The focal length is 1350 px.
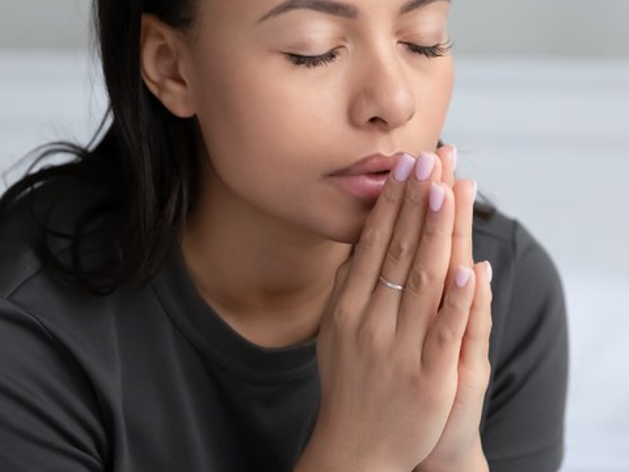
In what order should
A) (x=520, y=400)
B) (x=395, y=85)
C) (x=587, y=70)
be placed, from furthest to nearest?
1. (x=587, y=70)
2. (x=520, y=400)
3. (x=395, y=85)

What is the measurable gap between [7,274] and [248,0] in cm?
29

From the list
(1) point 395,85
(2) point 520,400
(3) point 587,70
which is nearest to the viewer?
(1) point 395,85

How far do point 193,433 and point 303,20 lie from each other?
0.35 m

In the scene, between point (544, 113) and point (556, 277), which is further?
point (544, 113)

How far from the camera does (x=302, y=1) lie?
37.8 inches

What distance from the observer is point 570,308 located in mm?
1949

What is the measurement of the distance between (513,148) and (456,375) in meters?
1.33

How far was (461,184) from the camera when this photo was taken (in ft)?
3.21

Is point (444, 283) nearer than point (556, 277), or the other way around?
point (444, 283)

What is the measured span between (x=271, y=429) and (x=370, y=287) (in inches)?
7.6

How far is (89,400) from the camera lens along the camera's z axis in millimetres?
1082

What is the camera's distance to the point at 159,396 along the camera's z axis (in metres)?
1.10

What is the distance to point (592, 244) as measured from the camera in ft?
7.38

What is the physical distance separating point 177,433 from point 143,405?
0.12 ft

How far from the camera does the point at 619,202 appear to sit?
2.24 m

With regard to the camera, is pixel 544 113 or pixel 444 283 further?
pixel 544 113

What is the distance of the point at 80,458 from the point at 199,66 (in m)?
0.32

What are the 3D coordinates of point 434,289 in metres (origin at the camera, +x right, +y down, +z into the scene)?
(0.09, 0.04, 0.98)

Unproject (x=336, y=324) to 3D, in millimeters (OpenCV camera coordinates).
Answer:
(16, 66, 1017)

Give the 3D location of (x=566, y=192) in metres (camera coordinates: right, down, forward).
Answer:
(0.42, -0.07, 2.26)

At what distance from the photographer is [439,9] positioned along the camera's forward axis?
3.34ft

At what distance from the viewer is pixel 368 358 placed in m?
1.00
